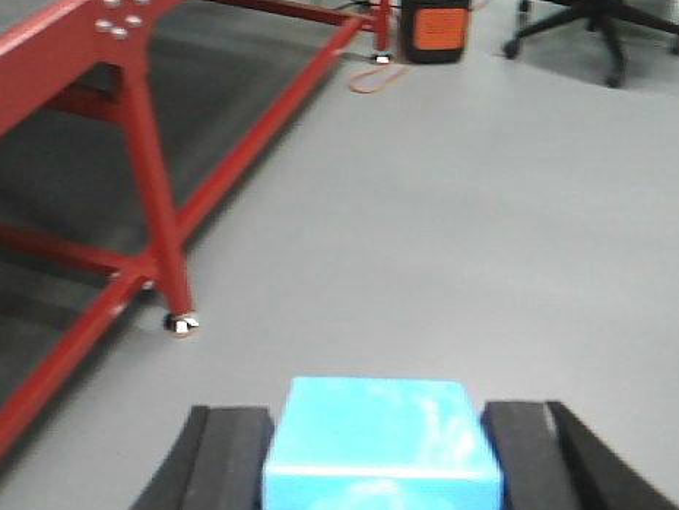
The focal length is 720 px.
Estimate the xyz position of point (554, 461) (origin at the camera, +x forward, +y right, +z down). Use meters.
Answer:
(0.100, 0.030, 0.029)

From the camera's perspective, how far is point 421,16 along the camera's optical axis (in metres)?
2.40

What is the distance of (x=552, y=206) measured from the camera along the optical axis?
6.337 ft

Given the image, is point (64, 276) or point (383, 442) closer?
point (383, 442)

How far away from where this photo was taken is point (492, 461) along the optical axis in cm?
9.8

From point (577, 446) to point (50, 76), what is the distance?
1.06 meters

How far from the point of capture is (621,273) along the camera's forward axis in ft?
5.68

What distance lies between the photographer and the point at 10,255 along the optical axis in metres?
1.82

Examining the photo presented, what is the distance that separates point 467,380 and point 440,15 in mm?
1383

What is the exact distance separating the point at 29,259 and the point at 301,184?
0.71m

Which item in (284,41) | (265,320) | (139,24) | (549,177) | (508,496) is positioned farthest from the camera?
(284,41)

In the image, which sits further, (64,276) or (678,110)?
(678,110)

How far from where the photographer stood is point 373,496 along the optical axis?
0.09 metres

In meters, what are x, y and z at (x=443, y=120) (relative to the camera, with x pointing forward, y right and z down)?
(2.262, 0.324, -0.421)

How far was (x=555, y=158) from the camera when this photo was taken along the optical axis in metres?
2.10

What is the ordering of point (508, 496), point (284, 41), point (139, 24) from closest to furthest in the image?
point (508, 496) → point (139, 24) → point (284, 41)

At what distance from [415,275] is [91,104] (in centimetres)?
82.7

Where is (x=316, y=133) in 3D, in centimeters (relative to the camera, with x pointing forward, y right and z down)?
(221.3, -7.1, -36.9)

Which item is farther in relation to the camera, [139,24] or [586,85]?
[586,85]

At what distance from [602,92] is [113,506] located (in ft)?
6.31

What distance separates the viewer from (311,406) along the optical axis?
108mm

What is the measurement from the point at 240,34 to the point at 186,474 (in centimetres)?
276.6

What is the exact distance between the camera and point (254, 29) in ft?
8.99
